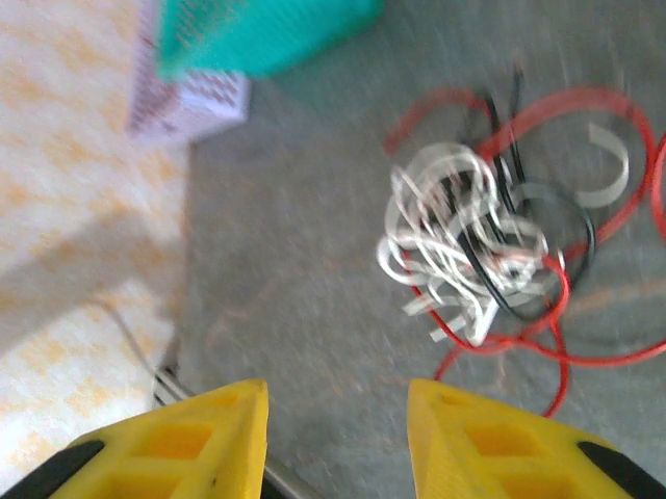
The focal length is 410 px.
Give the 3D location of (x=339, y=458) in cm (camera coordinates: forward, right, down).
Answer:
(31.4, 0.2, 16.5)

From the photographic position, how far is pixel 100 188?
60.1 cm

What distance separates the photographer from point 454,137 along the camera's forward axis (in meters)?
0.258

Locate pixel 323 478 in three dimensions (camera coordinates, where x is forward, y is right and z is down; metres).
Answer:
(0.327, -0.011, 0.189)

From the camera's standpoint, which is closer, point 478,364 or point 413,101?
point 478,364

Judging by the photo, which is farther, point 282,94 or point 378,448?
point 282,94

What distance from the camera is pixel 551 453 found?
0.061 metres

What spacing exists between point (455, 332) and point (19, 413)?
61.5 centimetres

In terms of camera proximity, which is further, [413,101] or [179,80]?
[179,80]

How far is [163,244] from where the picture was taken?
0.662 meters

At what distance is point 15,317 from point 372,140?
0.543 metres

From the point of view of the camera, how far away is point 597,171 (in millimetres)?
194

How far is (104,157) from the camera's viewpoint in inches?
23.74

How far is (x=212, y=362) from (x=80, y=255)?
270 millimetres

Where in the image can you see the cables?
[468,250]

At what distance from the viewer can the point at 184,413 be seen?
7.3cm

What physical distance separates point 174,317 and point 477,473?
693 mm

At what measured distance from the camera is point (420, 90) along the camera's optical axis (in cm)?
28.2
